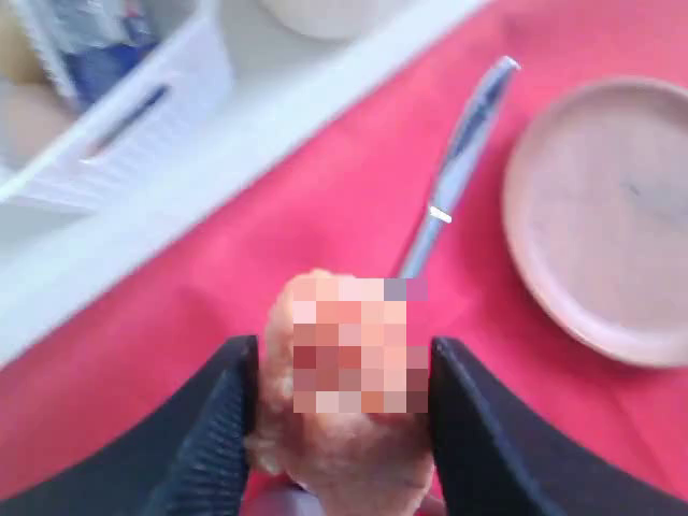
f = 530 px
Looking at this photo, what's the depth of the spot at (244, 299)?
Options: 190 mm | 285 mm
285 mm
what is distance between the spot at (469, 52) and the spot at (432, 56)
22 mm
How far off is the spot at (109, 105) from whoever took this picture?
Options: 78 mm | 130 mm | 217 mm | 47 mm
217 mm
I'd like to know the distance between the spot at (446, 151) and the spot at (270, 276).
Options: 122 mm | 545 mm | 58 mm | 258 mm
122 mm
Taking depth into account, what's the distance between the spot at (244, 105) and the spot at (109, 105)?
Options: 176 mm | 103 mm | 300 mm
103 mm
